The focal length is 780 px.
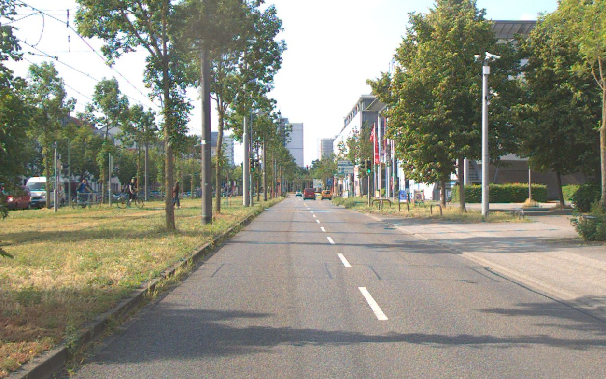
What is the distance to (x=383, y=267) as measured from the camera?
48.9 ft

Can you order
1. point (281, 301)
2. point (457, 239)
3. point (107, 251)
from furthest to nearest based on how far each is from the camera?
point (457, 239), point (107, 251), point (281, 301)

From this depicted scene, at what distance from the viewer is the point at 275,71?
3435 cm

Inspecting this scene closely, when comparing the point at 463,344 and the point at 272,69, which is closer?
the point at 463,344

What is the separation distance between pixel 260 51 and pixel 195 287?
72.7 ft

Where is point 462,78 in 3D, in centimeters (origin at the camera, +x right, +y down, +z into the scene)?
(784, -521, 3805)

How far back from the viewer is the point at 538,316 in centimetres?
948

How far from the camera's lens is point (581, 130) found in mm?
38128

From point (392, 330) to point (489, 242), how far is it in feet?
43.1

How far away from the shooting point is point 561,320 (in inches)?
364

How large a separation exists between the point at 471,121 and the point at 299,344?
3407cm

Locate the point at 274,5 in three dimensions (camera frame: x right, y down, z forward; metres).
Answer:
(-0.74, -4.64, 20.66)

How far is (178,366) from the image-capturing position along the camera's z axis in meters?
6.68

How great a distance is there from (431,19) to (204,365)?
3434 centimetres

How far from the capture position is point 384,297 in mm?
10864

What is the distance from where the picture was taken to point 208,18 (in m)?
20.5

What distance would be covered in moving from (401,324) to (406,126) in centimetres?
3067

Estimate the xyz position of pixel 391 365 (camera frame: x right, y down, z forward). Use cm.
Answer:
(76, 144, 667)

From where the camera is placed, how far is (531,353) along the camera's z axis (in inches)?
285

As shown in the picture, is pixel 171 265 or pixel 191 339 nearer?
pixel 191 339

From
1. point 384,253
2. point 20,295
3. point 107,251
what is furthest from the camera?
point 384,253

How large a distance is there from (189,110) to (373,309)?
12601 mm
